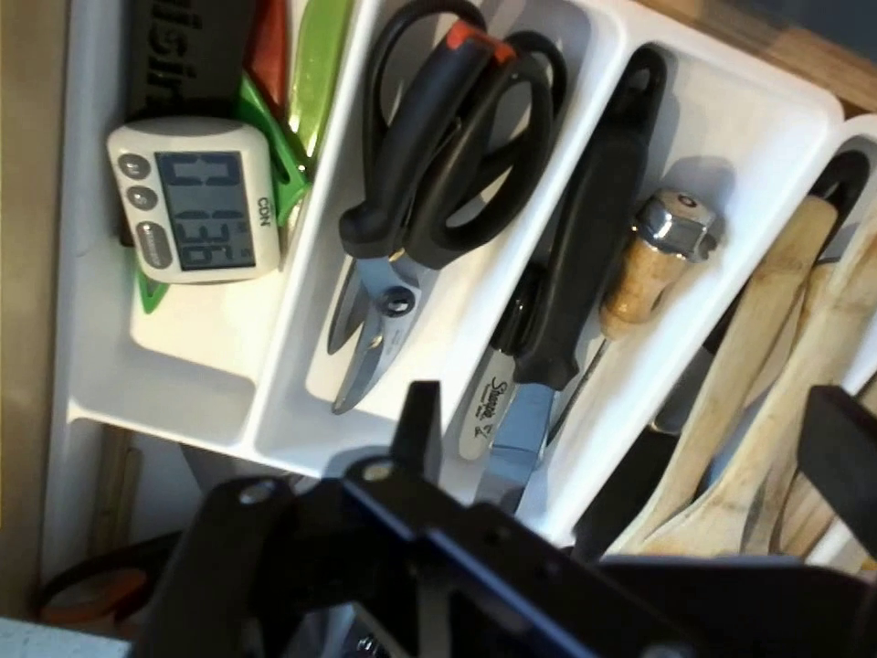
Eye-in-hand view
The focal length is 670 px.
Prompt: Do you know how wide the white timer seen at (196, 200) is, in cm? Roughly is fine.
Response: about 6 cm

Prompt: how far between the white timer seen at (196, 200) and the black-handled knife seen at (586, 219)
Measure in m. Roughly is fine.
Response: about 0.17 m

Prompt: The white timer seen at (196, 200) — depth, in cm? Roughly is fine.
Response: about 30 cm

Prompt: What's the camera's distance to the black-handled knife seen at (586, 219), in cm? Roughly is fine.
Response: about 30 cm

